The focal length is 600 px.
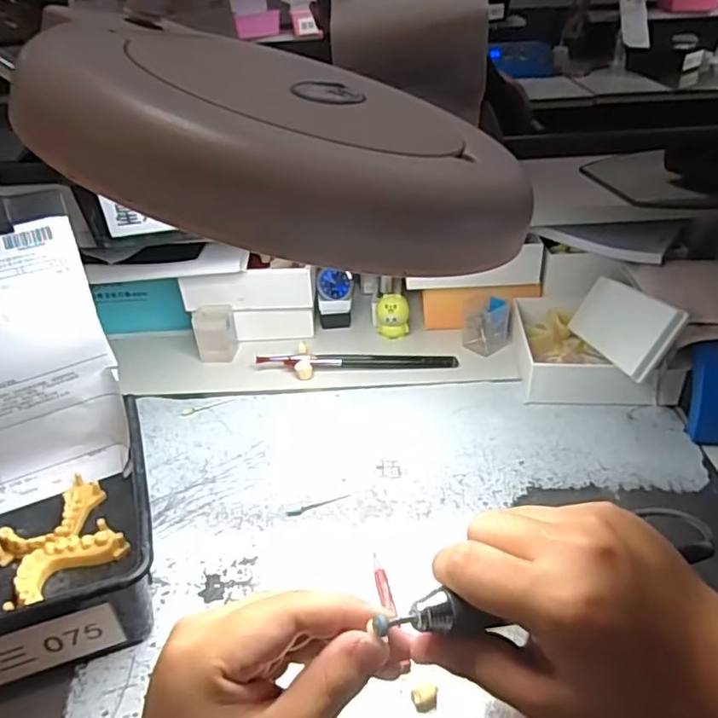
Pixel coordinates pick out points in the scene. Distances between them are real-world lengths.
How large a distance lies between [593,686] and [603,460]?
25.6 cm

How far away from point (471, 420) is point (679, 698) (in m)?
0.29

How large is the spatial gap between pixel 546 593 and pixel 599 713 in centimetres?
5.3

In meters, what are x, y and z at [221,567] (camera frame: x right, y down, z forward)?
(-0.092, 0.139, 0.402)

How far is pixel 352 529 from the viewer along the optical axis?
0.42 meters

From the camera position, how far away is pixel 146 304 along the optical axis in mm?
667

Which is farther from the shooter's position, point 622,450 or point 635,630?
point 622,450

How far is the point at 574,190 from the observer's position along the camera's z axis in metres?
0.64

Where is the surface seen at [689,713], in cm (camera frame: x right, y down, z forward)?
(12.6, 13.5, 23.1)

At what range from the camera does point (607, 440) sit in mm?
483

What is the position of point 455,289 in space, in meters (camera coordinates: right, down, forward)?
(0.100, -0.072, 0.626)

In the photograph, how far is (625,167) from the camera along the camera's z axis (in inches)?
23.32

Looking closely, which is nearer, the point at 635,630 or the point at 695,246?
the point at 635,630

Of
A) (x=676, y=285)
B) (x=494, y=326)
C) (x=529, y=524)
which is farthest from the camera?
(x=494, y=326)

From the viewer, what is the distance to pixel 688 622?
24.0cm

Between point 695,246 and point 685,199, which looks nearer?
point 685,199

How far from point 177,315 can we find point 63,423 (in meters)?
0.24

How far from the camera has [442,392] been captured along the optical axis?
0.55 meters

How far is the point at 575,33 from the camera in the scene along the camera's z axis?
1.98 m

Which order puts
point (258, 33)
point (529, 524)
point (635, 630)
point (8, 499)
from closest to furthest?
point (635, 630), point (529, 524), point (8, 499), point (258, 33)

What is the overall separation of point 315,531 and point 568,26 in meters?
2.11

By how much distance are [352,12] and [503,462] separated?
44.7cm

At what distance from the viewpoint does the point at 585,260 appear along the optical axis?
0.59m
